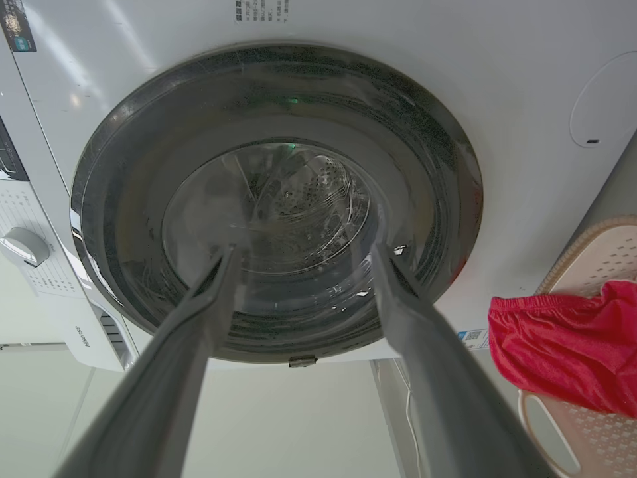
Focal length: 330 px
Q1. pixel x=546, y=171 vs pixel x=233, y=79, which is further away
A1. Pixel x=546, y=171

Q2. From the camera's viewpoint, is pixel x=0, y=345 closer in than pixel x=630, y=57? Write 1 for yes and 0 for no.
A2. 0

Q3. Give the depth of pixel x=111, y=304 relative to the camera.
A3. 430 millimetres

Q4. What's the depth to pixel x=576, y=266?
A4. 410 millimetres

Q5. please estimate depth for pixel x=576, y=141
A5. 441 millimetres

